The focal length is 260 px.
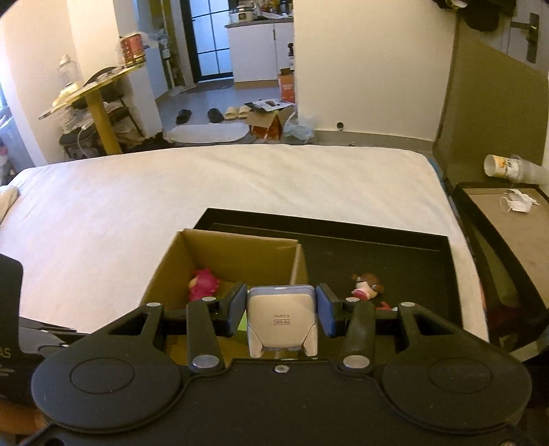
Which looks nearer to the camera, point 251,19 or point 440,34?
point 440,34

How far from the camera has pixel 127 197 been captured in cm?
52.2

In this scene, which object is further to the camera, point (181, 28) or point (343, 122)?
point (181, 28)

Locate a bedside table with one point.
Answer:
(508,233)

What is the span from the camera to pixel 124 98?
133.5 cm

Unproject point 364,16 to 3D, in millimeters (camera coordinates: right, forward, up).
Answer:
(429, 949, 1088)

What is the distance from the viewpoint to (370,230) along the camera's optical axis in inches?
14.80

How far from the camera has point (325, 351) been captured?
0.266 meters

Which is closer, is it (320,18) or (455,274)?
(455,274)

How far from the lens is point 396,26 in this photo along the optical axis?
94.5cm

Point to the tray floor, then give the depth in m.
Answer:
(395, 254), 0.367 m

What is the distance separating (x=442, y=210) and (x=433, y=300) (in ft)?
0.625

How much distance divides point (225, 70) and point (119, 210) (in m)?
2.933

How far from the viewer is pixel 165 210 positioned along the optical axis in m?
0.477

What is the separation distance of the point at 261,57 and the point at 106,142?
1886 mm

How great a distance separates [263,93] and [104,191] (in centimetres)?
204.8

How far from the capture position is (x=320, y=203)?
1.506 ft

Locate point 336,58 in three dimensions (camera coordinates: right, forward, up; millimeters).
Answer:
(294, 1164, 919)

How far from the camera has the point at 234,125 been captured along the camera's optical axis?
168.9 cm
